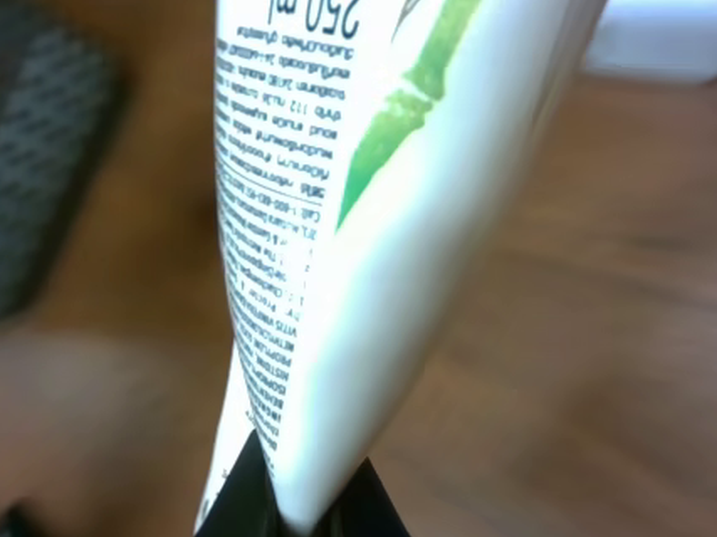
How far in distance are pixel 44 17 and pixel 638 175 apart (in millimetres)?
522

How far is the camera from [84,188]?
59.6 cm

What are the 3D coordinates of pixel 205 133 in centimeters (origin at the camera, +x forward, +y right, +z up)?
(54.6, -15.7, 13.9)

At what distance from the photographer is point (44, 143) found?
1.764 feet

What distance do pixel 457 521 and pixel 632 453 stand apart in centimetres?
11.2

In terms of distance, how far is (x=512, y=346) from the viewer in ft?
1.173

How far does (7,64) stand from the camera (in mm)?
478

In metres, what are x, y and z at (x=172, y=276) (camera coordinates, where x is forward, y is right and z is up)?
(0.527, -0.185, -0.007)

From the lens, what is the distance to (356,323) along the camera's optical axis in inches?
2.73

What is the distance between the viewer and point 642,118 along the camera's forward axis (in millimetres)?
348

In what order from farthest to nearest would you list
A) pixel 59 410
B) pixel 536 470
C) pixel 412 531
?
1. pixel 59 410
2. pixel 412 531
3. pixel 536 470

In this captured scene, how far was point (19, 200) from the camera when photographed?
0.543 metres

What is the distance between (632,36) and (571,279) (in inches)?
5.80

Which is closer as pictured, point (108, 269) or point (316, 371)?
point (316, 371)

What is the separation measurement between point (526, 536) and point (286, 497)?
1.017 feet

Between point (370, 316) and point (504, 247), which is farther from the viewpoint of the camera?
point (504, 247)

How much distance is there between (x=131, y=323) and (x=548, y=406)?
403 mm

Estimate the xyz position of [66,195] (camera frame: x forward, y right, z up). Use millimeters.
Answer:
(583, -328, 82)

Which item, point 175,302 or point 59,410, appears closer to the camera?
point 175,302

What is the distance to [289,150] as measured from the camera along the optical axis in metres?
0.068

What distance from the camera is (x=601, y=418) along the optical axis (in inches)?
12.82

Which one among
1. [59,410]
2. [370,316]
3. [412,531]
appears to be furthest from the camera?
[59,410]

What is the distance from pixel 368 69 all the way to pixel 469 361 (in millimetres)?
327
